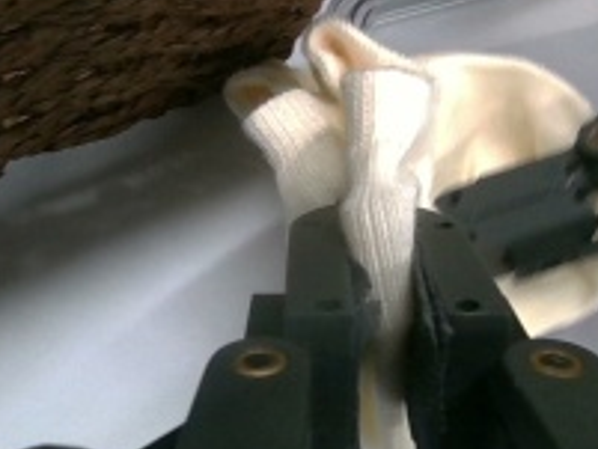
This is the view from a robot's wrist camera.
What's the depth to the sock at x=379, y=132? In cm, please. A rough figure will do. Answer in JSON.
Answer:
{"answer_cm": 9}
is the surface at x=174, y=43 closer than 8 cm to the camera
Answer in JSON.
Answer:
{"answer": false}
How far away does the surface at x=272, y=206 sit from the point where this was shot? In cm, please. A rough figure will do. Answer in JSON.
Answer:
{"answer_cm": 17}
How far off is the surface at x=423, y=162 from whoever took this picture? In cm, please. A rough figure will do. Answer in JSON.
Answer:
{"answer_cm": 10}
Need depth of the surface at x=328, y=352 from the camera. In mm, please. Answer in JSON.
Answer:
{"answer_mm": 75}
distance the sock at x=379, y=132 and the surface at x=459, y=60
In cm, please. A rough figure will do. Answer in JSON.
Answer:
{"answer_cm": 7}
